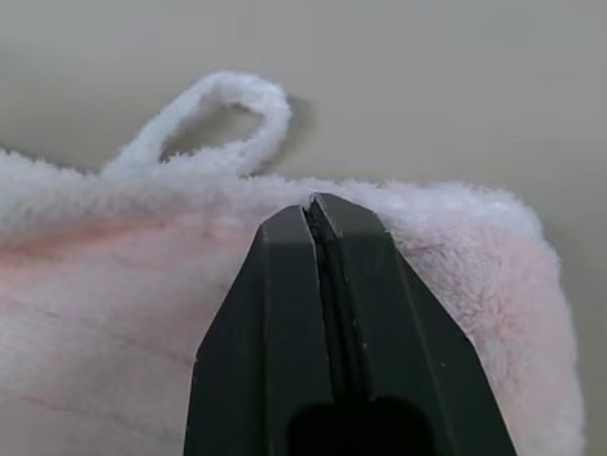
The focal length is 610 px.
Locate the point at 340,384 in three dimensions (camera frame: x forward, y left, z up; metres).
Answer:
(0.064, -0.004, -0.016)

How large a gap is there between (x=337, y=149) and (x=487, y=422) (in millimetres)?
64

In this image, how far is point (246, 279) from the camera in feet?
0.25

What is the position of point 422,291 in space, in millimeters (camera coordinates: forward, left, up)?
(75, -14, -7)

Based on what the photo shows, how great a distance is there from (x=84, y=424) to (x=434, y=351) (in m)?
0.05

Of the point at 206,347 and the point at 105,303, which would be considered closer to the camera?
the point at 206,347

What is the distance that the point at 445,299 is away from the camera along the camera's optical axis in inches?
3.66

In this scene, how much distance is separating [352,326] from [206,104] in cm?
7.2

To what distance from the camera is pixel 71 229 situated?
0.10 meters

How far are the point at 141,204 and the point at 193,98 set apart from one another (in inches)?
1.29

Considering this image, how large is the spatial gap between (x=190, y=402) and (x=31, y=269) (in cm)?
4.9

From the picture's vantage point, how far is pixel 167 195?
9.9 cm

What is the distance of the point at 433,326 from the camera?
0.232 feet

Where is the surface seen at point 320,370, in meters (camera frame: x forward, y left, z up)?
(0.063, -0.002, -0.014)

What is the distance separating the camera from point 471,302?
9.3 centimetres

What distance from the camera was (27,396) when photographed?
3.52 inches

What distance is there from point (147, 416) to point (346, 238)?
0.130 ft

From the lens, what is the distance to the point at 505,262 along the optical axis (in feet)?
0.31

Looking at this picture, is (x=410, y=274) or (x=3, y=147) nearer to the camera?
(x=410, y=274)

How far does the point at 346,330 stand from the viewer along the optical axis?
0.07 m

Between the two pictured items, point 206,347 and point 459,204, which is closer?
point 206,347
